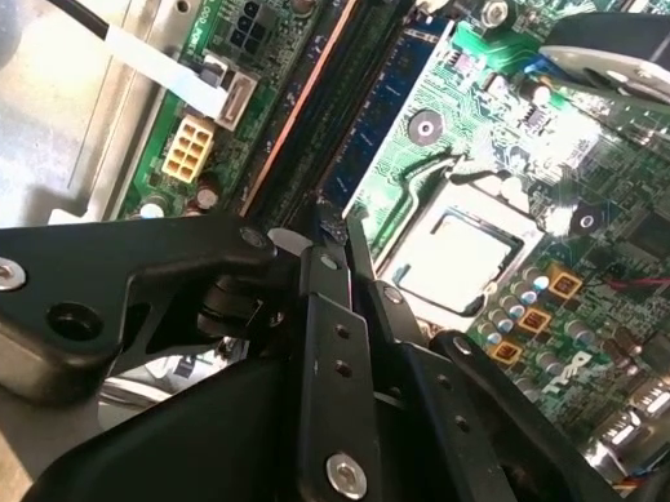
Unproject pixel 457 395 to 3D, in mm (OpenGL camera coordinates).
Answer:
(22, -26, -91)

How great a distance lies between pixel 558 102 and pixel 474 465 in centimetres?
13.9

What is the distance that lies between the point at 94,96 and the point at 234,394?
5.44 inches

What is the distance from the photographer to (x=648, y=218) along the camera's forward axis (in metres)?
0.20

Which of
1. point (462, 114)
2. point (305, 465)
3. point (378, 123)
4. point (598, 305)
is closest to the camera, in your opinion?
point (305, 465)

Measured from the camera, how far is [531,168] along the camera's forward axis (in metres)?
0.18

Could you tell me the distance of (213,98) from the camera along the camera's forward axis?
0.14 m

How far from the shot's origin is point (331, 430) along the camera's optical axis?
6.9cm

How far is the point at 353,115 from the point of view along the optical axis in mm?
160

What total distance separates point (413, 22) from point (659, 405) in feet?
0.67

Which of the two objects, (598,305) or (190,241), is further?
(598,305)

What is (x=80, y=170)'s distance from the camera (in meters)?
0.18

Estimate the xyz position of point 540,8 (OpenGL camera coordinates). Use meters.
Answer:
(0.063, 0.075, -0.160)

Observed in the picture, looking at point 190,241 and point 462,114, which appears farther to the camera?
point 462,114

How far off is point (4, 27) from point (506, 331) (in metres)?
0.21

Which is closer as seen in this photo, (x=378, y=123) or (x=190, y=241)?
(x=190, y=241)

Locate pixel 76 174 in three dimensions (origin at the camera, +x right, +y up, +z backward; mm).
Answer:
(-94, 28, -182)

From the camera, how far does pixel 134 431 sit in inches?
2.44

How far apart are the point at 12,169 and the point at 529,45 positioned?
0.18m

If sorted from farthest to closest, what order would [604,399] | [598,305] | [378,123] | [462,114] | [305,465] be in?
[604,399], [598,305], [462,114], [378,123], [305,465]

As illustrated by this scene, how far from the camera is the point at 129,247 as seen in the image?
3.43 inches

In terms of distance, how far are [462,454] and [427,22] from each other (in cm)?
11.3

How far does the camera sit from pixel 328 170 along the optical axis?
0.551 ft
